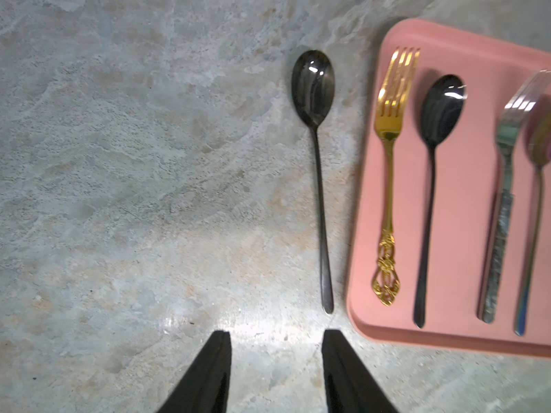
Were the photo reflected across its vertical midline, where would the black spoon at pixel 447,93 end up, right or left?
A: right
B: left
B
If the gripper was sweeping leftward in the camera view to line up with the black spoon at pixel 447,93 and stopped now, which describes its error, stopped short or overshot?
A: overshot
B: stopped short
A
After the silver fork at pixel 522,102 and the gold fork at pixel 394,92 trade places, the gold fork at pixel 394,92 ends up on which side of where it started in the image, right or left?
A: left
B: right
B
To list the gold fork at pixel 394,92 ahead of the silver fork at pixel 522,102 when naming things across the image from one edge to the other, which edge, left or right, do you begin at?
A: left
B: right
A
